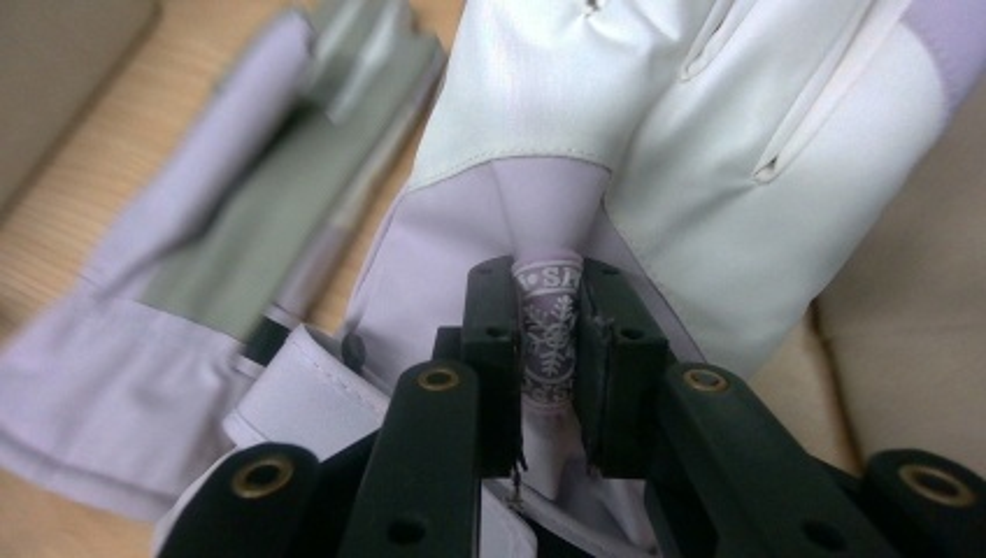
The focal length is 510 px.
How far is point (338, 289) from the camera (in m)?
0.204
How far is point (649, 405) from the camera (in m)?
0.075
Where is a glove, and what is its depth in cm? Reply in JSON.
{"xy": [136, 363], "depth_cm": 17.9}
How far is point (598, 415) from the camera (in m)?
0.077
